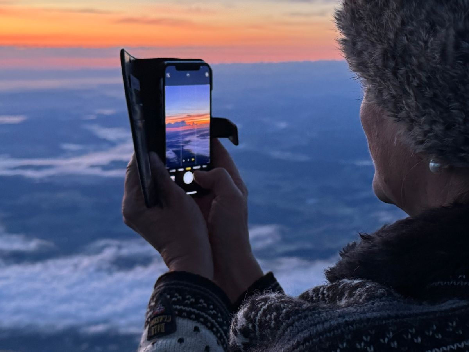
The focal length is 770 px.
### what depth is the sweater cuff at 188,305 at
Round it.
29 in.

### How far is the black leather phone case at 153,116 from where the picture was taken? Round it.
32 in.

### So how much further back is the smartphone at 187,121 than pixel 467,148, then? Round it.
9 in.

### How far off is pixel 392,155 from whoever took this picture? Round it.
26 in.

